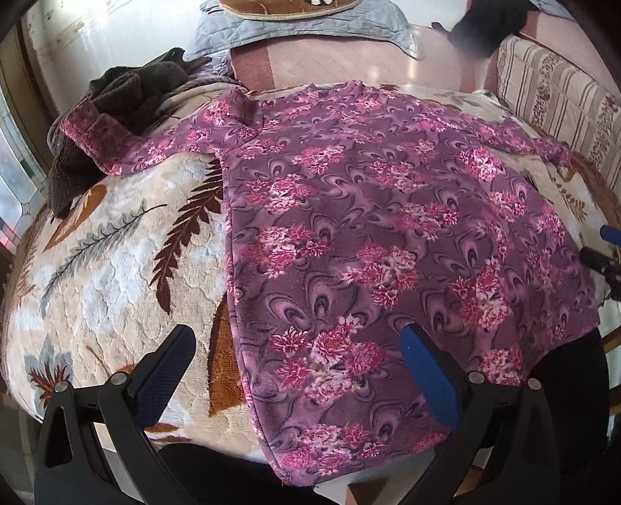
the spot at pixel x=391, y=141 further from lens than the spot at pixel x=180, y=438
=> Yes
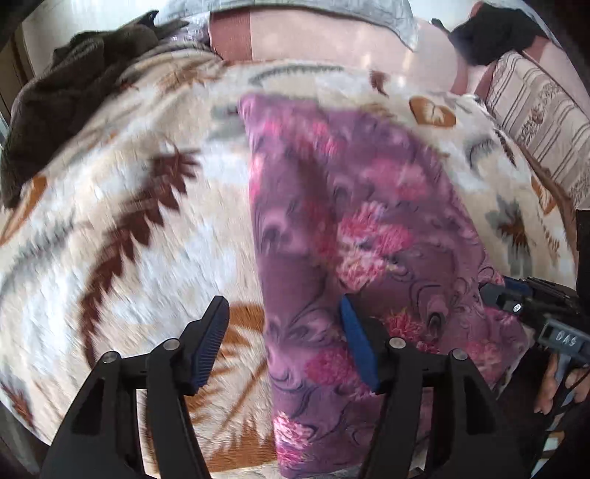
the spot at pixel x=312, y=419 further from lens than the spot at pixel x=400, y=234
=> No
